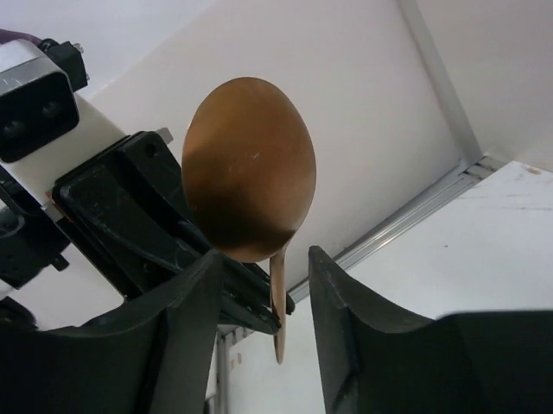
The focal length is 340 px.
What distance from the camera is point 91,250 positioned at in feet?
0.61

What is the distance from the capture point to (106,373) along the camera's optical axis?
0.05 metres

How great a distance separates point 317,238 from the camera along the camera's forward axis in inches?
32.20

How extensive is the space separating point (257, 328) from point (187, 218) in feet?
0.22

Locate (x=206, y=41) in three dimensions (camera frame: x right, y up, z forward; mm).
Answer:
(-127, 300, 606)

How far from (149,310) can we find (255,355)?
2.122 feet

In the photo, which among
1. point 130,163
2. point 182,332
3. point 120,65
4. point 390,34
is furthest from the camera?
point 390,34

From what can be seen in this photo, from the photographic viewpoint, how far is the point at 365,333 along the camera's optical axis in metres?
0.05

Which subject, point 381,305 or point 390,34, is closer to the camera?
point 381,305

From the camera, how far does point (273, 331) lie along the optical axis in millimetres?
171

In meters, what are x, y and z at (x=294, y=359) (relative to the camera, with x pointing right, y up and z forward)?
(0.028, -0.266, 0.604)

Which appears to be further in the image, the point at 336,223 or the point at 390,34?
the point at 336,223

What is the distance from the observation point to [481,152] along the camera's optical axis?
0.74m

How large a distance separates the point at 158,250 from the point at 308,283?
66.3 centimetres

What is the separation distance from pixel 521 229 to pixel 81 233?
59.3cm

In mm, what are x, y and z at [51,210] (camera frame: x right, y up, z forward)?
(-115, -1, 171)

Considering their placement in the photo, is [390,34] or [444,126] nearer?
[390,34]

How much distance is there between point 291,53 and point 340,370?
66.2cm

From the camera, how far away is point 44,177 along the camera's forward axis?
16.8cm

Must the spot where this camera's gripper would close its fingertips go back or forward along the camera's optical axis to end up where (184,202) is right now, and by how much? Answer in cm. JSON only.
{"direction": "forward", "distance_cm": 3.3}

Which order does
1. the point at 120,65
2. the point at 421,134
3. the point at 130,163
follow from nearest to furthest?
the point at 130,163, the point at 120,65, the point at 421,134

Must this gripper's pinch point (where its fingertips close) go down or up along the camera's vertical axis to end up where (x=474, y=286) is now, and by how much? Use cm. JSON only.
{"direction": "down", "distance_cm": 9.5}

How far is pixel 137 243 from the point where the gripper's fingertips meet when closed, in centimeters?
6.5

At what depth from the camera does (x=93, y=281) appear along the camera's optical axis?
0.73 meters

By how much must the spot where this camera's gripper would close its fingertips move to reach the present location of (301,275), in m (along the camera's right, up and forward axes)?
(0.062, -0.146, 0.704)

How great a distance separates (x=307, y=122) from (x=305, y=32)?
0.17 meters

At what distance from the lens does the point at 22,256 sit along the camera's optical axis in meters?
0.26
